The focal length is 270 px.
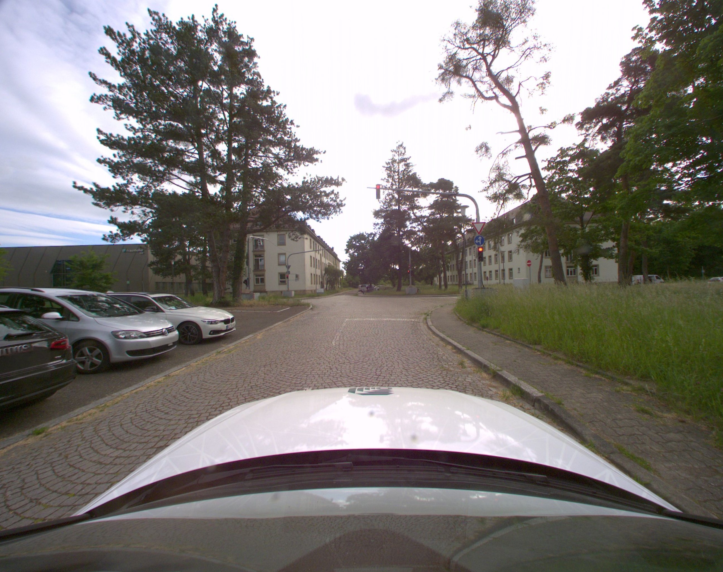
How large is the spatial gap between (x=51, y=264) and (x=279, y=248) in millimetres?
41305

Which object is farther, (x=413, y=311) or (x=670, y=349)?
(x=413, y=311)

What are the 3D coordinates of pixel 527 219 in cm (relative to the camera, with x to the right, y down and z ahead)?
(1070, -422, 1795)

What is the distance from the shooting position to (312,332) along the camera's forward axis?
30.3 ft

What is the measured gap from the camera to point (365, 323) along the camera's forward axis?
1102 centimetres

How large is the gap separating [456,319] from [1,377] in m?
11.3

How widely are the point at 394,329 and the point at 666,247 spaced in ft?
290

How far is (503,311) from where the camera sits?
8404 mm

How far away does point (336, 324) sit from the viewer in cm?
1100

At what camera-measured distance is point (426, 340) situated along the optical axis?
25.4ft

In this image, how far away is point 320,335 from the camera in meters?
8.67

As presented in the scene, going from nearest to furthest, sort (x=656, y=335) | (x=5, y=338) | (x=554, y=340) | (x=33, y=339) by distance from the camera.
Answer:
(x=5, y=338), (x=33, y=339), (x=656, y=335), (x=554, y=340)

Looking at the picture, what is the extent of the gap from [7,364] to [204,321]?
4.69 m

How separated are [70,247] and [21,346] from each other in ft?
223

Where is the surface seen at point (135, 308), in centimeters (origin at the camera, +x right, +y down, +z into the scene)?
(-569, 59, 666)

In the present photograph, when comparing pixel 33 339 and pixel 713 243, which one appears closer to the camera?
pixel 33 339

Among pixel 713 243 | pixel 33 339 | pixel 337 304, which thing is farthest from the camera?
pixel 337 304

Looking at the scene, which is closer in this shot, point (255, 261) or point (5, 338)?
point (5, 338)

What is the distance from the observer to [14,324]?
12.3ft

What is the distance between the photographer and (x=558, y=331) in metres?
5.48

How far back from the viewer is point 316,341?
764cm

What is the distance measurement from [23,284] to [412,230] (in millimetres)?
69913

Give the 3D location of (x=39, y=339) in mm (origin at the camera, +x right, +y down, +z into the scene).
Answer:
(-4120, 681, 3408)
